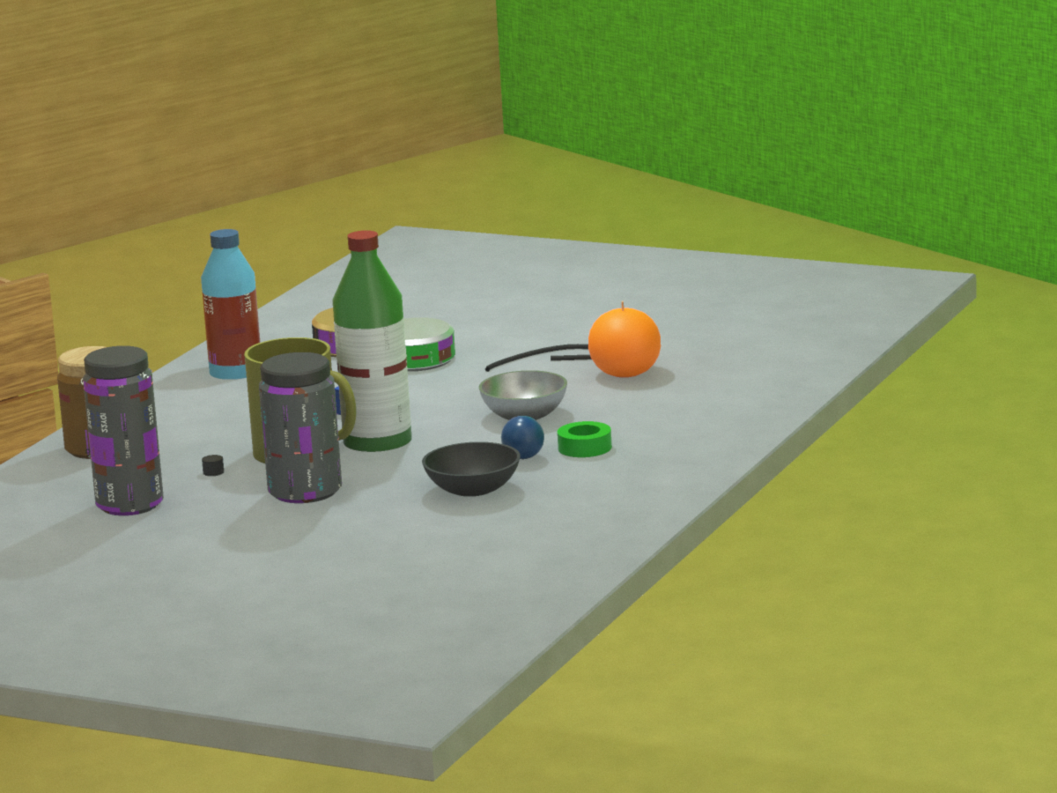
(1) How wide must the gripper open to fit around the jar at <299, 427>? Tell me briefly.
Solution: Somewhere near 7 centimeters.
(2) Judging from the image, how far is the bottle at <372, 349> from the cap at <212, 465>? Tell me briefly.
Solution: Approximately 19 centimeters.
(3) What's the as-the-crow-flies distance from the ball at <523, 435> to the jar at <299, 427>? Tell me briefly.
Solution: Around 23 centimeters.
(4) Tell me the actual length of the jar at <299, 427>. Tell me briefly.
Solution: Probably 14 centimeters.
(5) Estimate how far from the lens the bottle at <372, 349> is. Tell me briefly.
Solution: 372 centimeters, roughly.
